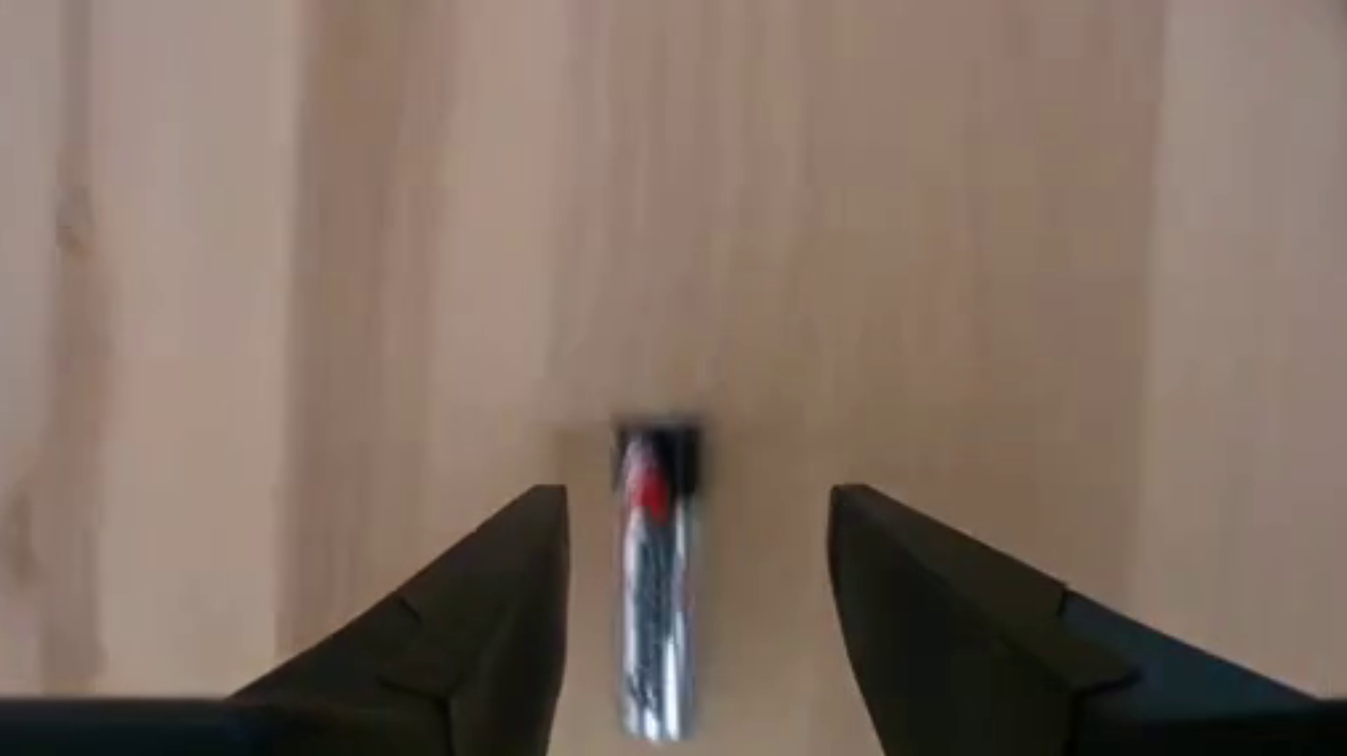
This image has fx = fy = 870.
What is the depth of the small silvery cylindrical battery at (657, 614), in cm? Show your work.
Real size ≈ 5.2 cm
Opposite edges: (657, 421), (657, 741)
Size in the image = 741 − 421 = 320 px
Distance = focal length × real size / size in the image = 870 × 5.2 / 320 = 14.1 cm
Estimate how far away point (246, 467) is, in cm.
15.5
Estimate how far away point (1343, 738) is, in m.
0.039
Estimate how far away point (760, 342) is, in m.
0.142
